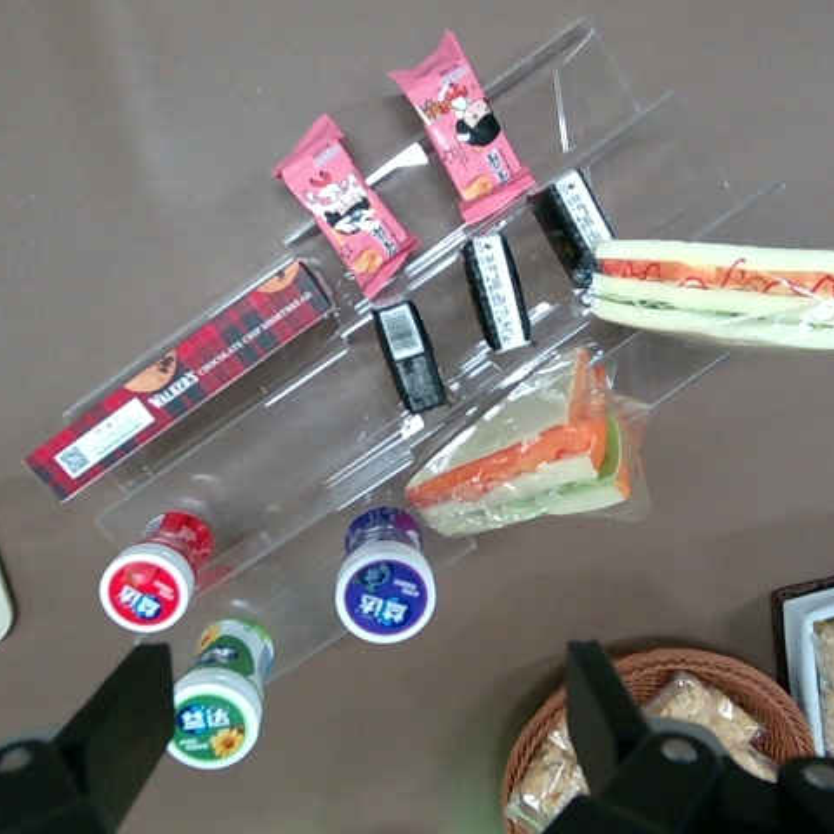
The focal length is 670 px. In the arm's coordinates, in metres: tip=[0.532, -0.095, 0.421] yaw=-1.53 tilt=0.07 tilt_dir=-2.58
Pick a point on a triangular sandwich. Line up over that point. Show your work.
Triangular sandwich: pixel (532, 456)
Where the gripper would land: (391, 390)
Offset right in the picture ≈ 0.076 m
Offset up in the picture ≈ -0.006 m
Picture right, in the arm's axes = (cos(yaw), sin(yaw)) = (cos(-1.53), sin(-1.53)) = (0.041, -0.999)
Picture up, in the arm's axes = (-sin(yaw), cos(yaw)) = (0.999, 0.041)
Move = offset right × picture right + offset up × picture up = 0.076 × (0.041, -0.999) + (-0.006) × (0.999, 0.041) = (-0.003, -0.076) m
Goal = tip + move = (0.532, -0.095) + (-0.003, -0.076) = (0.529, -0.171) m
Distance to move = √((-0.003)² + (-0.076)²) = 0.076 m
Lined up before the move (within 0.02 m)? 0.076 ≥ 0.02, so no
